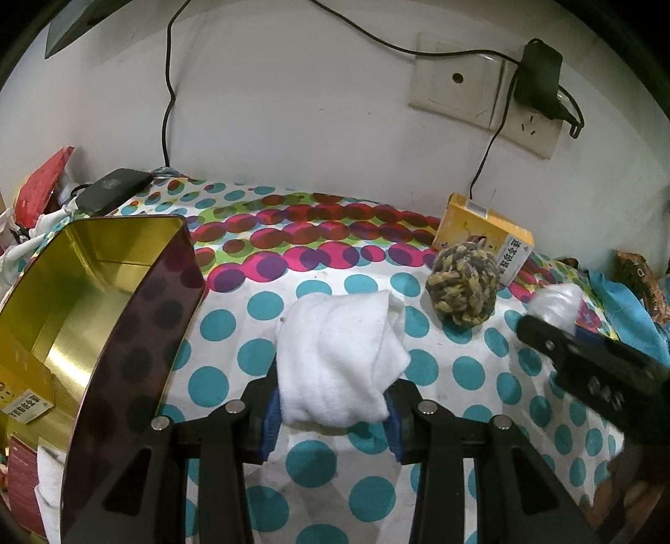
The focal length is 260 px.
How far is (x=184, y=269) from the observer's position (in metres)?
0.138

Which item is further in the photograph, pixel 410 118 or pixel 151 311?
pixel 410 118

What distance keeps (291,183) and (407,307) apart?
20.2cm

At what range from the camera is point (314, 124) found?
229 millimetres

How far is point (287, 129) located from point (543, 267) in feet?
1.119

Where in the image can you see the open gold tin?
[100,268]

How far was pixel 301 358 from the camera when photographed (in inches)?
3.50

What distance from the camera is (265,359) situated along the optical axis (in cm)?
14.0

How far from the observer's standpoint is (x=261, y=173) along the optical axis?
11.01 inches

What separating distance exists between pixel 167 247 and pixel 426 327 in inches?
6.57

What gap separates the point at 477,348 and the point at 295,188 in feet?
0.827

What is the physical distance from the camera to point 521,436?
52 mm

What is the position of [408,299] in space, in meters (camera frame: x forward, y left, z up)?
(0.180, -0.056, -0.008)

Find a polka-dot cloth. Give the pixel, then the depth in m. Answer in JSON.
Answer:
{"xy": [318, 251], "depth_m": 0.209}

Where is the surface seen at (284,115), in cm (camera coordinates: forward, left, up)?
(22.6, 4.9, 18.5)

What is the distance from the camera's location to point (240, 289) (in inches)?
6.86

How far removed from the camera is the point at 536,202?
220 mm

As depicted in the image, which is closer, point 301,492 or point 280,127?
point 301,492

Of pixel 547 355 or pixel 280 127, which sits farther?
pixel 280 127
